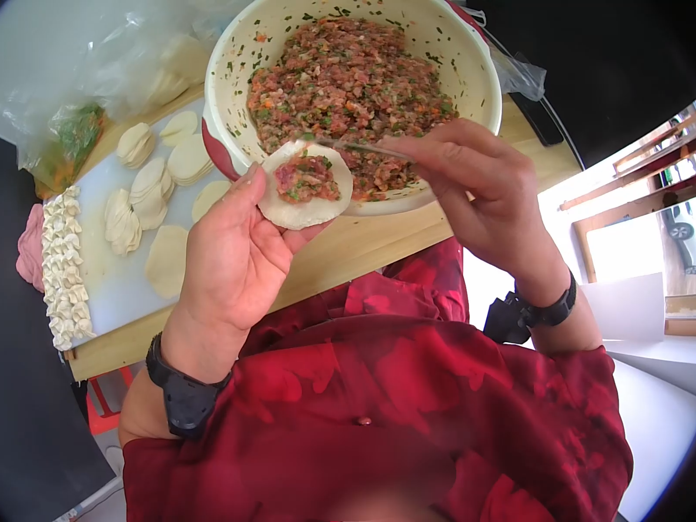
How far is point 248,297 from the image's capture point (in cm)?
17.4

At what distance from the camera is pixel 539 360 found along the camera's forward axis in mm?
186

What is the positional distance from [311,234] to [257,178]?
5.7cm

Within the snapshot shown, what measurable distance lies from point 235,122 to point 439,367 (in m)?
0.308

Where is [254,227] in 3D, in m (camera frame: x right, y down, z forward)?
(-0.071, -0.026, 0.195)

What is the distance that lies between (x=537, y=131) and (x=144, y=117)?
72.8 cm

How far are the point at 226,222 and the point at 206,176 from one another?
0.733 ft

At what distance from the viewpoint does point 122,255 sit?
29.2cm

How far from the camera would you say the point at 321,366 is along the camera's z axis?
0.205 m

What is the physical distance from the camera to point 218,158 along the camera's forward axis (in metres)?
0.219

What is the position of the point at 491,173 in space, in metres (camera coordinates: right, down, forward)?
(0.084, -0.050, 0.133)

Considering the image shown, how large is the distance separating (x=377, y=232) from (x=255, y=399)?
0.764ft

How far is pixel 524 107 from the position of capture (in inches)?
14.01

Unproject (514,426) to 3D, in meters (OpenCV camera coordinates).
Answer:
(0.124, 0.118, 0.138)

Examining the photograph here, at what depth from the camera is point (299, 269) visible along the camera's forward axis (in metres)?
0.327

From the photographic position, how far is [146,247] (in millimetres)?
301

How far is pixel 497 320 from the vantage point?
220 millimetres
